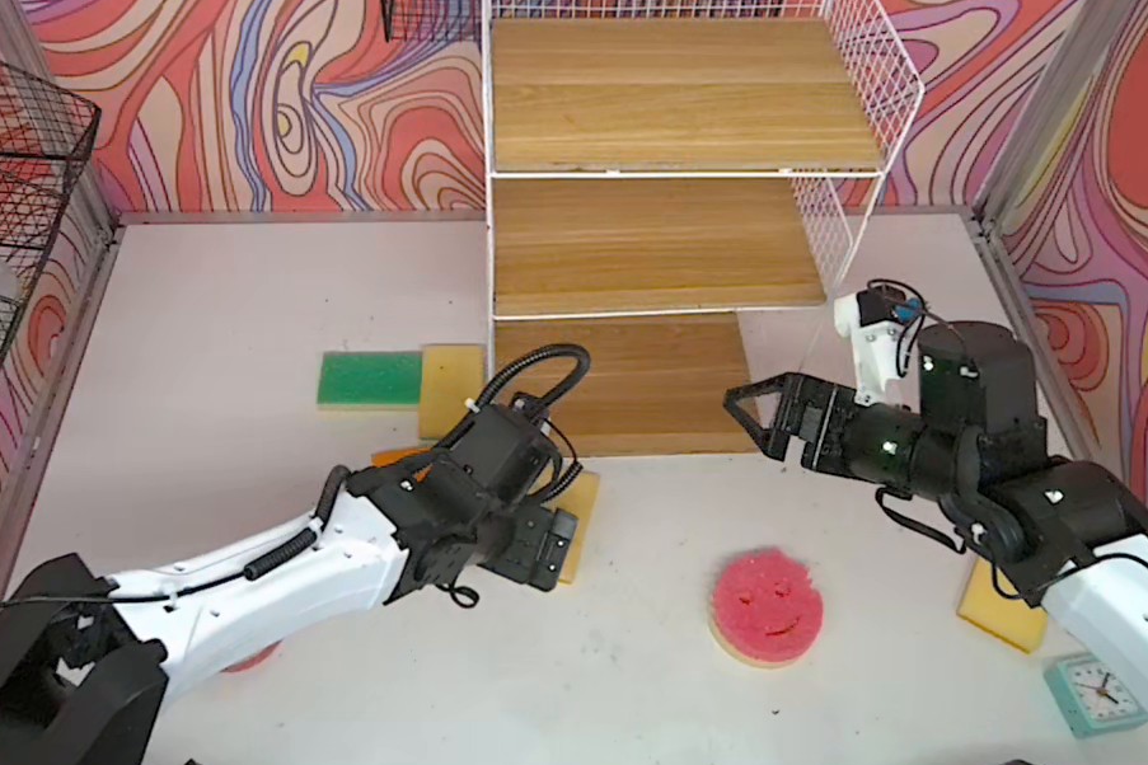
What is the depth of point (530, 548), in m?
0.767
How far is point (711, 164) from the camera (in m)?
0.700
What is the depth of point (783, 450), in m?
0.698
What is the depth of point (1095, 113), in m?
1.084
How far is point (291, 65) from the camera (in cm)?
111.1
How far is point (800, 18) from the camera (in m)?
0.827
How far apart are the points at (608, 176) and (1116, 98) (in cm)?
72.4
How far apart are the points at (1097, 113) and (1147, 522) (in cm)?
72.6
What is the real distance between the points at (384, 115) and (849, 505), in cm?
70.9
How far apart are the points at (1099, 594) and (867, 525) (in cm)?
45.8
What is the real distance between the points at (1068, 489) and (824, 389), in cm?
17.0
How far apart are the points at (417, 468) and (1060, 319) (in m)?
0.892
